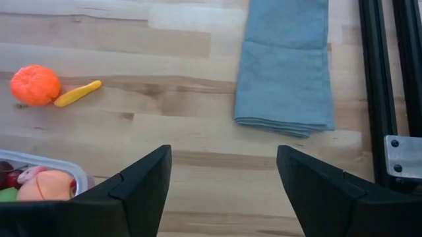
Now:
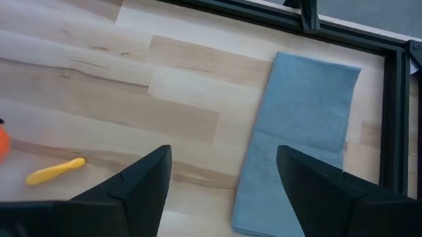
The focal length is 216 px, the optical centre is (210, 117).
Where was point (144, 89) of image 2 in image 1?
[144, 22]
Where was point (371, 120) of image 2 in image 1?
[350, 23]
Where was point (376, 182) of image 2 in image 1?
[362, 73]
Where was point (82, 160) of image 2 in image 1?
[99, 82]
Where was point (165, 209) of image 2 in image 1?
[175, 115]
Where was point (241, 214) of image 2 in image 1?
[241, 107]
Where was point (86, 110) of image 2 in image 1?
[97, 45]
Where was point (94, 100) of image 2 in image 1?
[103, 36]
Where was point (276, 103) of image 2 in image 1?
[260, 17]
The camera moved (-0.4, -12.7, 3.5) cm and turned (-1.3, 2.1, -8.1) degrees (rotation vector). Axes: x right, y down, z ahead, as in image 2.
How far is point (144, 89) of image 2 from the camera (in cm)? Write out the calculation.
Same point in image 1: (144, 22)
Lens distortion: small
Without the rotation = (144, 22) rotated by (1.3, -2.1, 8.1) degrees = (149, 6)
Shift in y = 6 − 89 = -83 px
Pixels from centre = 6 − 117 = -111 px
Depth = (focal length × move down − pixels from centre × move ahead) ÷ shift = (216 × (-12.7) − (-111) × 3.5) ÷ (-83) = (-2743.2 − (-388.5)) ÷ (-83) = -2354.7 ÷ (-83) = 28.4 cm
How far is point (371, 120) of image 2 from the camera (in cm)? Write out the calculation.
Same point in image 1: (350, 23)
Lens distortion: small
Without the rotation = (350, 23) rotated by (1.3, -2.1, 8.1) degrees = (352, 39)
Shift in y = 39 − 120 = -81 px
Pixels from centre = 39 − 117 = -78 px
Depth = (focal length × move down − pixels from centre × move ahead) ÷ shift = (216 × (-12.7) − (-78) × 3.5) ÷ (-81) = (-2743.2 − (-273)) ÷ (-81) = -2470.2 ÷ (-81) = 30.5 cm
